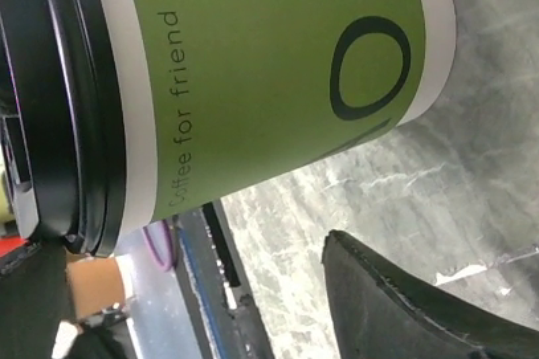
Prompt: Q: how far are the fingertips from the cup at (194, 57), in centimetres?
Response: 5.9

